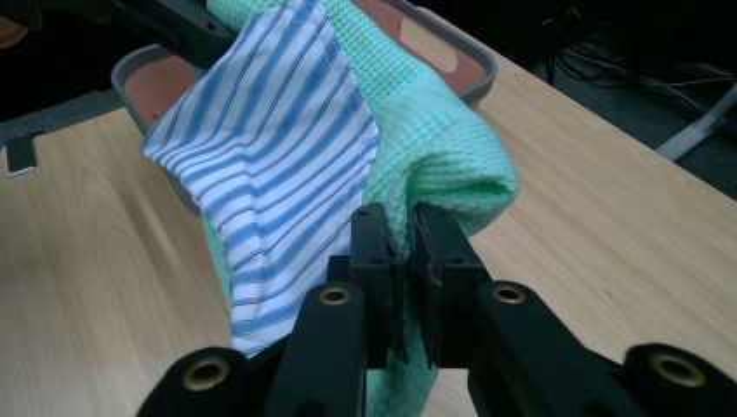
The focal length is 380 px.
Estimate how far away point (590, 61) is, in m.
1.61
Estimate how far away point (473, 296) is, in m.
0.07
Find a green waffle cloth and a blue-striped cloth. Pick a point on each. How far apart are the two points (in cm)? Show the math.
Green waffle cloth: at (444, 167), depth ≈ 9.3 cm
Blue-striped cloth: at (265, 139), depth ≈ 13.8 cm
Gap in the image plane ≈ 5.8 cm
Depth gap = 13.8 - 9.3 = 4.5 cm
Straight-line distance = sqrt(gap in the image plane^2 + depth gap^2) = sqrt(5.8^2 + 4.5^2) = 7.3 cm
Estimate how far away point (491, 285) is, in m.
0.07
